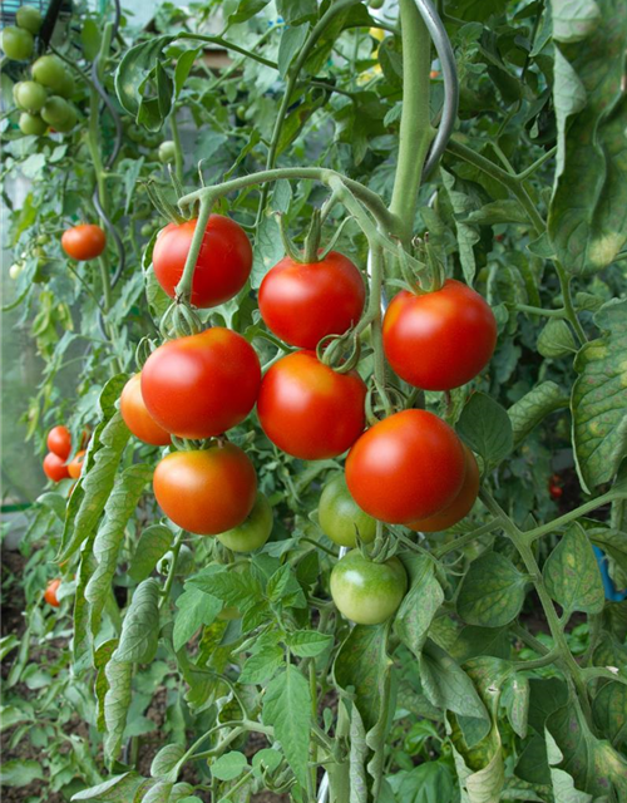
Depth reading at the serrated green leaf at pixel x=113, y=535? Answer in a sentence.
The depth of the serrated green leaf at pixel x=113, y=535 is 69.0 cm.
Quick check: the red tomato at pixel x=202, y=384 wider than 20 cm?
no
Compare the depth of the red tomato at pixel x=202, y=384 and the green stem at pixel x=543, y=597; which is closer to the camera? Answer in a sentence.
Of the red tomato at pixel x=202, y=384 and the green stem at pixel x=543, y=597, nearest the camera position is the red tomato.
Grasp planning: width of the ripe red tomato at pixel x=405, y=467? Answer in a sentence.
The real-world width of the ripe red tomato at pixel x=405, y=467 is close to 6.7 cm.
